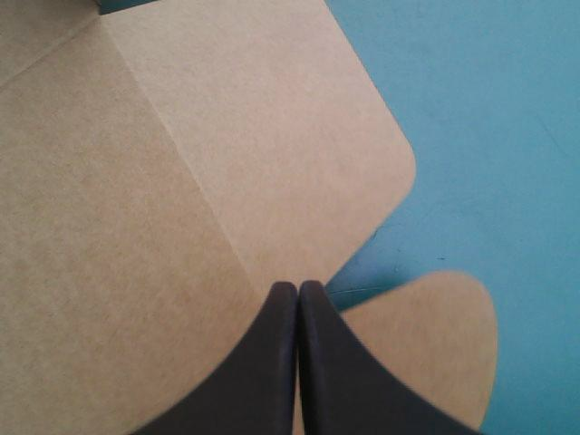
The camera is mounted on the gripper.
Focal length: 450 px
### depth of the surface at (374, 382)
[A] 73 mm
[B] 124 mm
A

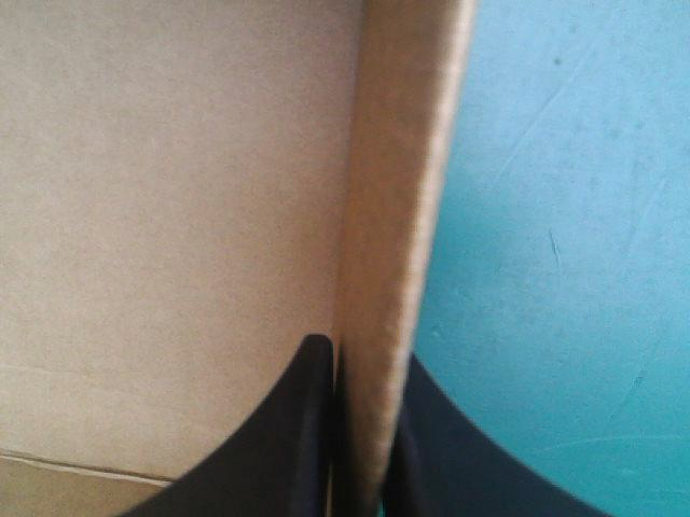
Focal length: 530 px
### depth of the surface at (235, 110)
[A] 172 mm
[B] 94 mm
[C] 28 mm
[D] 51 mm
A

